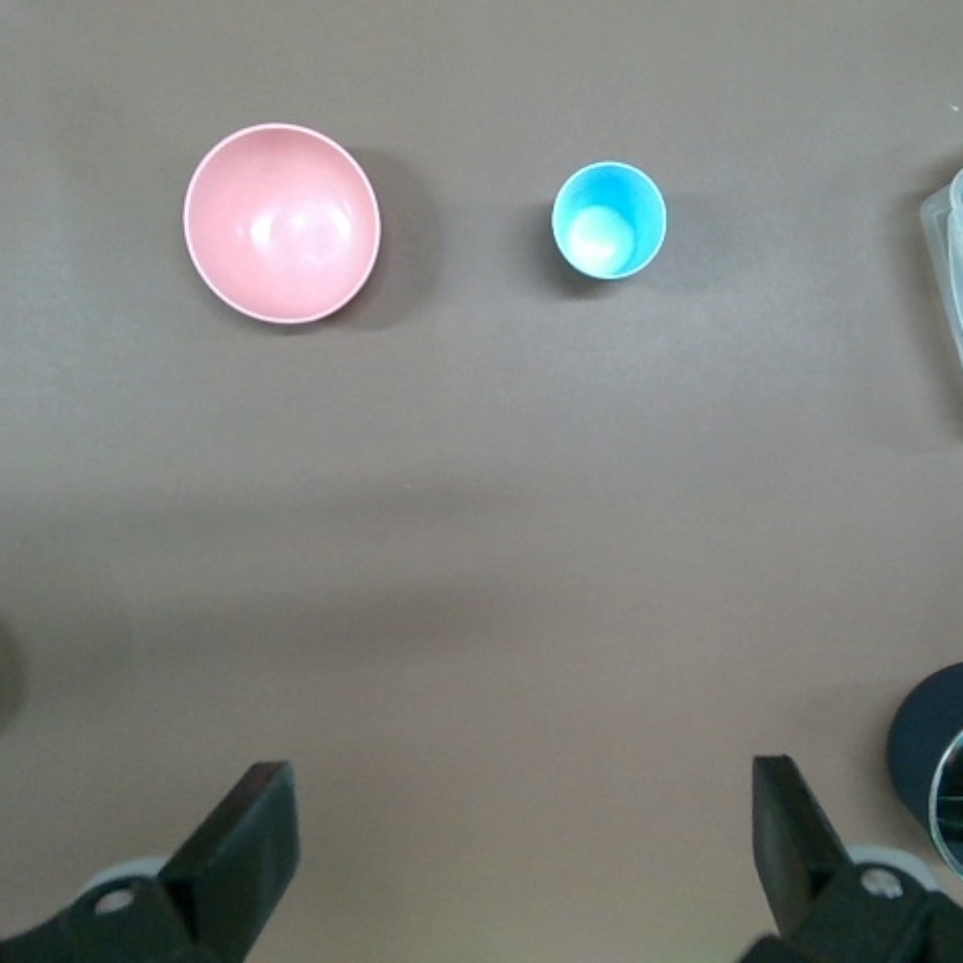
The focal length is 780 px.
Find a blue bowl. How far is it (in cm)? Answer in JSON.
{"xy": [606, 211], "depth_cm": 58.8}
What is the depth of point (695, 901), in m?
0.679
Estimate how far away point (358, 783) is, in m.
0.650
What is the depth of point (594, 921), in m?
0.677
